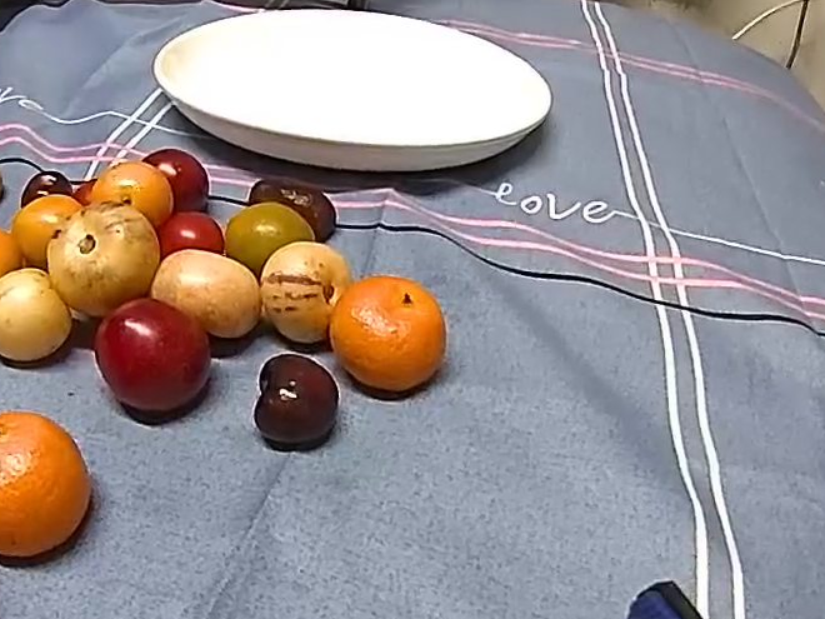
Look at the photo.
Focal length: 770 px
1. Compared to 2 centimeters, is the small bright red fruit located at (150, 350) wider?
Yes
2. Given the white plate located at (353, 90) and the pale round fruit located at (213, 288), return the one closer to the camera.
The pale round fruit
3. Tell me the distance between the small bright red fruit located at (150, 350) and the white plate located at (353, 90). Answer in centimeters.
About 32.1 centimeters
